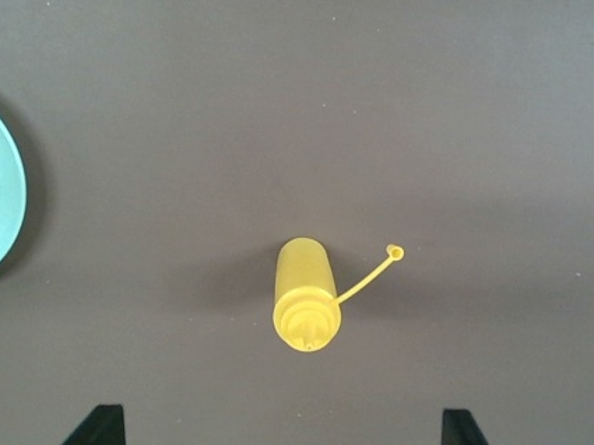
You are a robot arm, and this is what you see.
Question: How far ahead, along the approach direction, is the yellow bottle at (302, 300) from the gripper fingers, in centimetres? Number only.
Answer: 20.4

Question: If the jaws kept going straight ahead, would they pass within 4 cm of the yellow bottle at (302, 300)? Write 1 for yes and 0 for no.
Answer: 1

